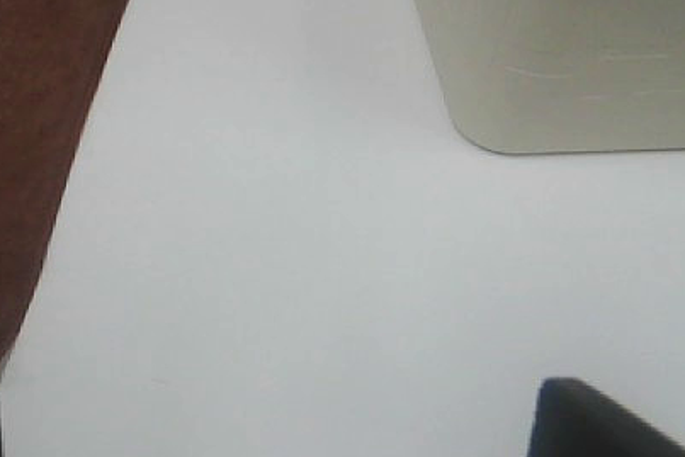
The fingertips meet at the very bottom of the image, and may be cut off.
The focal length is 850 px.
Prompt: For the hand to aim right at the beige bin at pixel <600, 0>, up or down according to its camera?
Response: up

Prompt: Which way should I jog the tool to line it up with the beige bin at pixel <600, 0>, left or right?
Response: right

Prompt: How much farther forward along the gripper's axis is the beige bin at pixel <600, 0> than the fingertips (centimetres)? Leave out the unit.
Response: 28.3

